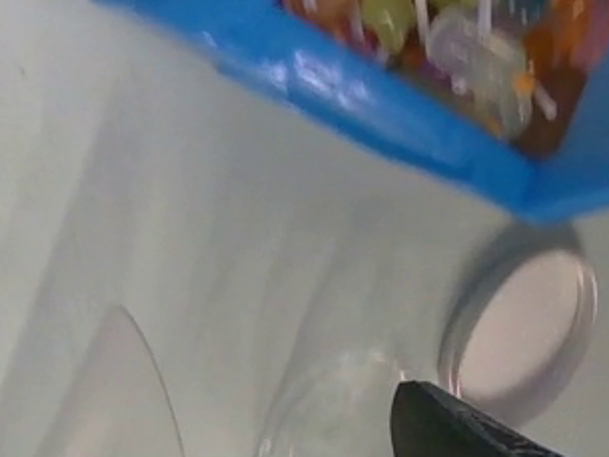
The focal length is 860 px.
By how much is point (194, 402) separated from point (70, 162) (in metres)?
0.100

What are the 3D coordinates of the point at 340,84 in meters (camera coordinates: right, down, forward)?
(0.008, -0.034, 0.213)

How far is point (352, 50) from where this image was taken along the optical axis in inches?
8.85

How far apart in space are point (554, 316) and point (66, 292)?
0.238 metres

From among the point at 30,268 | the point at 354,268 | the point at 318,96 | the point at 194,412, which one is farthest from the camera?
the point at 354,268

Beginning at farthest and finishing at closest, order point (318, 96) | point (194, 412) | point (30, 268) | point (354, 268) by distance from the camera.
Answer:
point (354, 268) > point (194, 412) > point (30, 268) > point (318, 96)

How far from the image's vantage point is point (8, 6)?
209 millimetres

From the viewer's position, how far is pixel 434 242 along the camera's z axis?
1.114ft

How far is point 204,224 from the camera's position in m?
0.268

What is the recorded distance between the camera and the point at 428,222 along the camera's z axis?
0.333 m

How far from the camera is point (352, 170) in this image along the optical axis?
0.300 meters

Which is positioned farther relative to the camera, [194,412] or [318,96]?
[194,412]

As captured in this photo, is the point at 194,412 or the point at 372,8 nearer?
the point at 372,8

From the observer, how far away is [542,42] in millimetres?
261

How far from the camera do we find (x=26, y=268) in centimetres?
23.4

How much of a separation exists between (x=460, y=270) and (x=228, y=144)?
0.425 feet

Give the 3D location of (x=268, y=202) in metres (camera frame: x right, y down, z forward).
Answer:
(-0.013, -0.008, 0.282)

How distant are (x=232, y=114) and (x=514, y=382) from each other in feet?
0.682

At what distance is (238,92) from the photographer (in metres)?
0.261

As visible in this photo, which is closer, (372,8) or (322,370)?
(372,8)

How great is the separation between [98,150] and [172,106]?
0.085 feet

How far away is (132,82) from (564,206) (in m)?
0.130

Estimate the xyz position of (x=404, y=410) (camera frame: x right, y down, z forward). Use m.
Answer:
(0.016, 0.030, 0.143)
